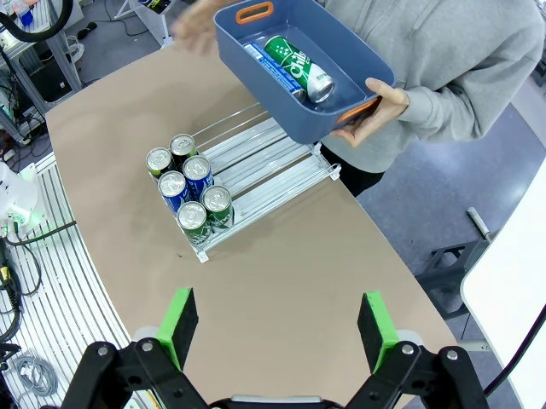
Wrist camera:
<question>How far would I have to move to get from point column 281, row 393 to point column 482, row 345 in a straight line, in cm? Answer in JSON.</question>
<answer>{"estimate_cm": 72.4}</answer>
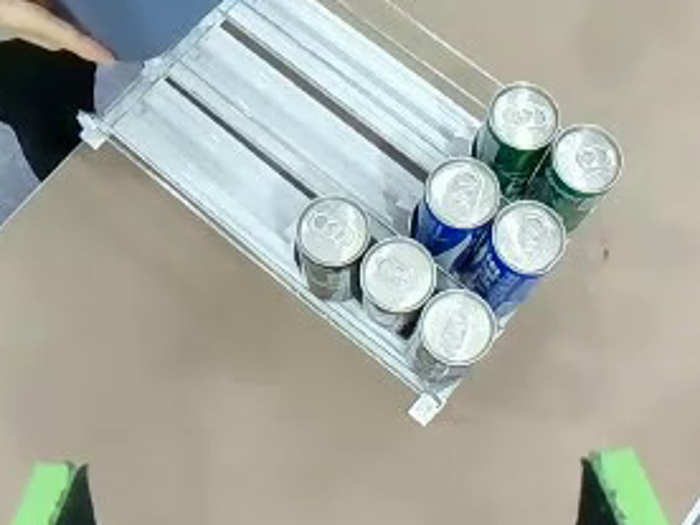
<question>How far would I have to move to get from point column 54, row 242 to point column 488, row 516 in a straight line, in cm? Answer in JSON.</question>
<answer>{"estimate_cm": 42.0}</answer>
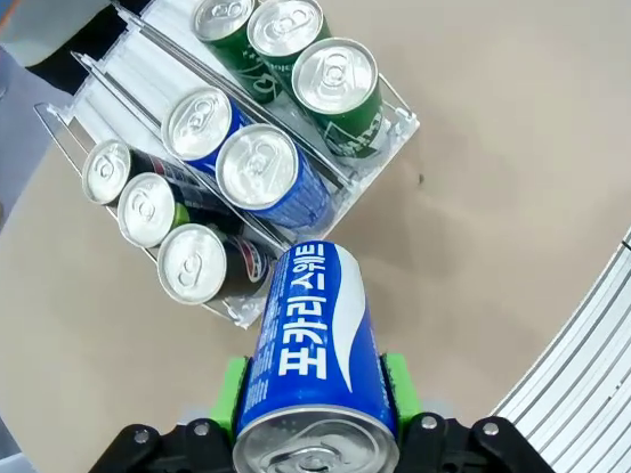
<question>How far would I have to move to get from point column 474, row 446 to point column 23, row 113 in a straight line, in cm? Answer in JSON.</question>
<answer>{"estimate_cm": 235.5}</answer>
